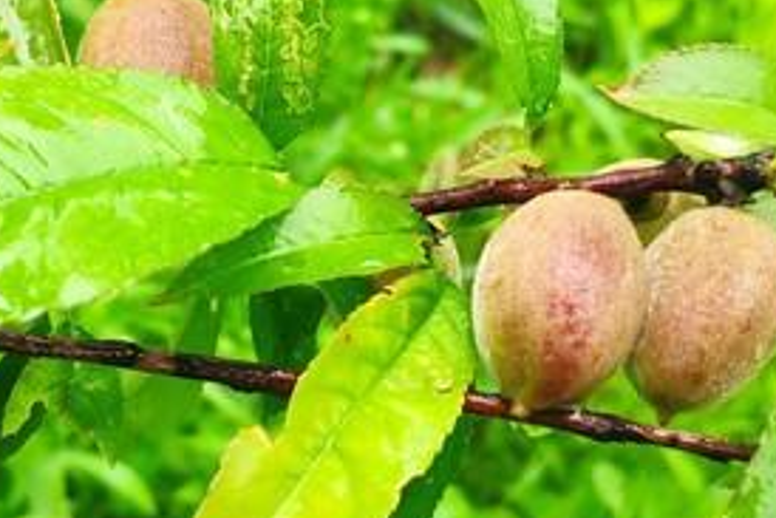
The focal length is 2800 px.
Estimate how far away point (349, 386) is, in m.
0.478
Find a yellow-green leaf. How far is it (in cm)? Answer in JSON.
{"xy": [321, 465], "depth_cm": 46.4}
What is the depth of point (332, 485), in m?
0.462
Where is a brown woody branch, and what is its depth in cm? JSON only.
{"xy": [431, 205], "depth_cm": 53.4}
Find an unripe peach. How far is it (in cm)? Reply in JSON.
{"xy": [559, 298], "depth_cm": 49.1}
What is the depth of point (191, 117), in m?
0.473
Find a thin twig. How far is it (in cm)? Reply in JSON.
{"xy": [287, 383], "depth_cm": 51.1}
